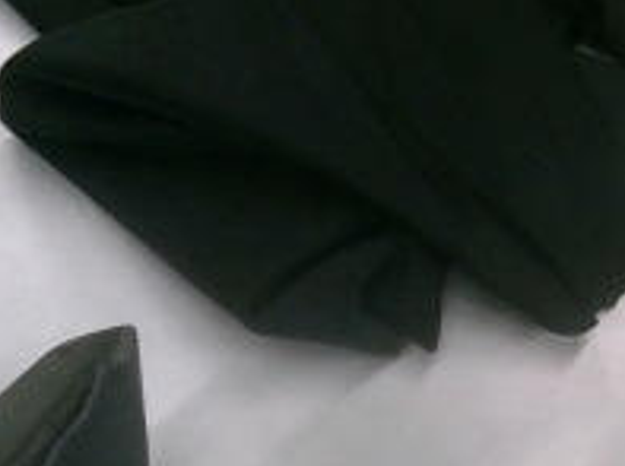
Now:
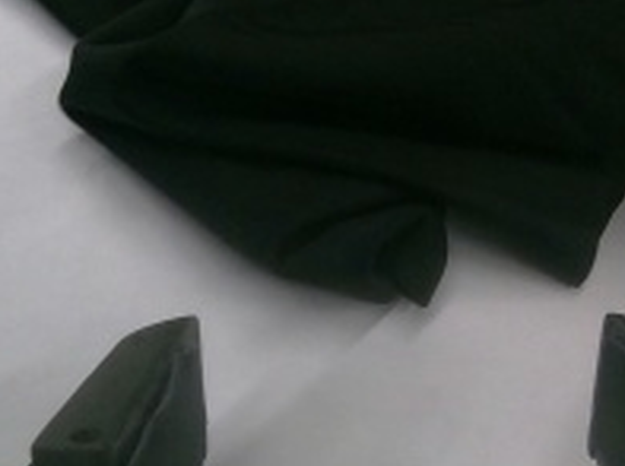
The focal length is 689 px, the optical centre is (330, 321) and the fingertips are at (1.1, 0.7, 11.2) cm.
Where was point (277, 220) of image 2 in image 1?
[249, 268]
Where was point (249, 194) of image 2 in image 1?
[222, 228]
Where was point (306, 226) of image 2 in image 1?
[281, 276]
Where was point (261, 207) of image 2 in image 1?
[237, 243]
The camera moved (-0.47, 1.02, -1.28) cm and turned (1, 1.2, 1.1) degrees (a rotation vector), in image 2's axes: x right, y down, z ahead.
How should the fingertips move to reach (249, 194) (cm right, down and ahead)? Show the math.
Same point in image 1: (222, 228)
Lens distortion: small
Corrected for the turn = (222, 228) rotated by (-1, -1.2, -1.1) degrees = (206, 242)
Shift in y = 242 - 194 = 48 px
Pixels from centre = 242 - 321 = -79 px
Depth = (focal length × move down - pixels from centre × move ahead) / shift = (689 × 1.02 - (-79) × (-1.28)) / 48 = (702.78 - 101.12) / 48 = 601.66 / 48 = 12.5 cm
Right of the camera = (x - centre x) × depth / focal length = (249 - 330) × 12.5 / 689 = -1.5 cm
Down from the camera = (y - centre y) × depth / focal length = (194 - 321) × 12.5 / 689 = -2.3 cm
From the fingertips = (right, down, depth) - fingertips = (-1.5, -2.3, 12.5) - (1.1, 0.7, 11.2) = (-2.6, -3.0, 1.3) cm
Would the fingertips close on that exact spot? no
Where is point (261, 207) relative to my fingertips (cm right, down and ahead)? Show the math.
Same point in image 1: (237, 243)
Lens distortion: small
Corrected for the turn = (237, 243) rotated by (-1, -1.2, -1.1) degrees = (221, 257)
Shift in y = 257 - 207 = 50 px
Pixels from centre = 257 - 321 = -64 px
Depth = (focal length × move down - pixels from centre × move ahead) / shift = (689 × 1.02 - (-64) × (-1.28)) / 50 = (702.78 - 81.92) / 50 = 620.86 / 50 = 12.4 cm
Right of the camera = (x - centre x) × depth / focal length = (261 - 330) × 12.4 / 689 = -1.2 cm
Down from the camera = (y - centre y) × depth / focal length = (207 - 321) × 12.4 / 689 = -2.1 cm
From the fingertips = (right, down, depth) - fingertips = (-1.2, -2.1, 12.4) - (1.1, 0.7, 11.2) = (-2.3, -2.8, 1.2) cm
Would the fingertips close on that exact spot? no
